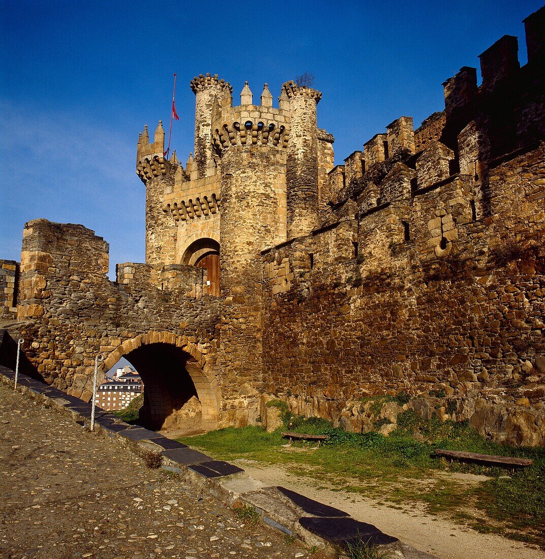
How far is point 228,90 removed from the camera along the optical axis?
22.0 meters

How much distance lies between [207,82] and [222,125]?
6.73m

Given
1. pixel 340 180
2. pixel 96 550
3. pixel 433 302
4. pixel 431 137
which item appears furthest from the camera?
pixel 340 180

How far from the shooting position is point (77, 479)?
15.9 ft

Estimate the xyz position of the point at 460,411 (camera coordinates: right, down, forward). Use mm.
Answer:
(3151, 2212, 8570)

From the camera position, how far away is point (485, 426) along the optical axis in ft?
26.3

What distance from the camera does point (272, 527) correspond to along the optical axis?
3.97 m

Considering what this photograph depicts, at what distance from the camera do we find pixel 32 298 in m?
11.9

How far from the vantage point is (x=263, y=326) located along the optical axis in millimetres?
15094

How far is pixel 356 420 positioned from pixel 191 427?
730cm

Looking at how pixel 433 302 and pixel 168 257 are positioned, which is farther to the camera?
pixel 168 257

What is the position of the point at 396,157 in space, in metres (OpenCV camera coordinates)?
(3.55, -3.47, 14.60)

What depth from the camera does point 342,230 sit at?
1269cm

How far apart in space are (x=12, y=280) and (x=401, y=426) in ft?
33.3

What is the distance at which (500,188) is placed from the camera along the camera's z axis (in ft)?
28.7

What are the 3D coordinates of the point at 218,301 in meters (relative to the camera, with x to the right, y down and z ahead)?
(-1.63, 0.65, 15.53)

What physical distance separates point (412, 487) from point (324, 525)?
333cm

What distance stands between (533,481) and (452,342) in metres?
3.31

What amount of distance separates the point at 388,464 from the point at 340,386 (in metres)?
3.87

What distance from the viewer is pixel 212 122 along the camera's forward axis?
1670 cm

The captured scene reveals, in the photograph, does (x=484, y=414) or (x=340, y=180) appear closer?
(x=484, y=414)

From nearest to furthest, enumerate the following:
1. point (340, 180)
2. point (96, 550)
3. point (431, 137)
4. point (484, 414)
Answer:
point (96, 550), point (484, 414), point (431, 137), point (340, 180)

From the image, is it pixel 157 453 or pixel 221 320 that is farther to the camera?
pixel 221 320
